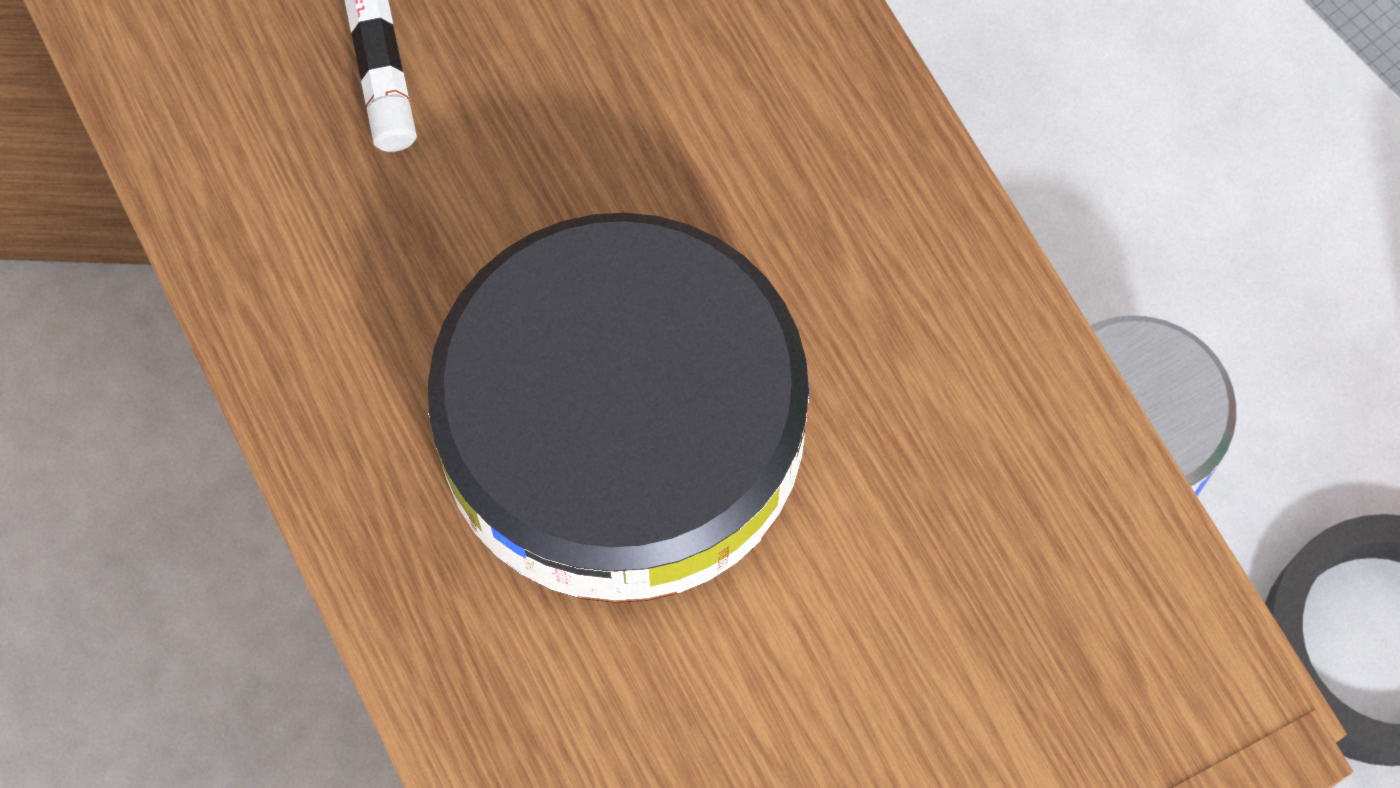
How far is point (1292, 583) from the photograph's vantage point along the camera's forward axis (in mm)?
946

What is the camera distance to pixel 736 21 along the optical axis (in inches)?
22.95

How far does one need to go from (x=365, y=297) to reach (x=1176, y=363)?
1.385 ft

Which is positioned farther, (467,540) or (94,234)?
(94,234)

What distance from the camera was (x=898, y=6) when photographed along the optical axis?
1065mm

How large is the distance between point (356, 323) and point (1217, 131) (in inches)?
23.24

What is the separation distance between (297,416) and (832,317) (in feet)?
0.42

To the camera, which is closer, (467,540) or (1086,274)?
(467,540)

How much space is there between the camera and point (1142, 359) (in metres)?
0.89

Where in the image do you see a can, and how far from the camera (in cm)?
[619, 406], 51.0 cm

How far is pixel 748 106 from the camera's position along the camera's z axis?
57.5 centimetres

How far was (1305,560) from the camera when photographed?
3.115ft

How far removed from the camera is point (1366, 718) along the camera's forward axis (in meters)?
0.93

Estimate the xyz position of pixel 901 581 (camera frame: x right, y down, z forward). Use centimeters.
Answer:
(4.6, 4.3, 53.3)

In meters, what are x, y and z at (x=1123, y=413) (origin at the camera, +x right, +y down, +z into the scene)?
(0.100, 0.005, 0.547)

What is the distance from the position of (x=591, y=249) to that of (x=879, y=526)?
93mm

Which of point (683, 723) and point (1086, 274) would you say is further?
point (1086, 274)

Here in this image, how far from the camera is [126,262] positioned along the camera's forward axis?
1016mm
